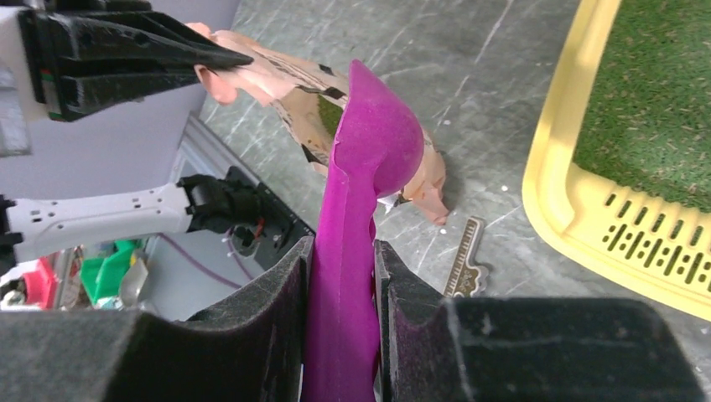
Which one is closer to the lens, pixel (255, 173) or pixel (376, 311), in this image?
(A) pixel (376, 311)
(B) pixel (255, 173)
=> A
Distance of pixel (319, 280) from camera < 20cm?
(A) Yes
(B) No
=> A
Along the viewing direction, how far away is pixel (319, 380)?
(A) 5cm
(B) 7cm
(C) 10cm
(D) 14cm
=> C
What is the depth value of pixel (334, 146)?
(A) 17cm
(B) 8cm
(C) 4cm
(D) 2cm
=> A
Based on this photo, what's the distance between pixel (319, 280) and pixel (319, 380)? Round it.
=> 3cm
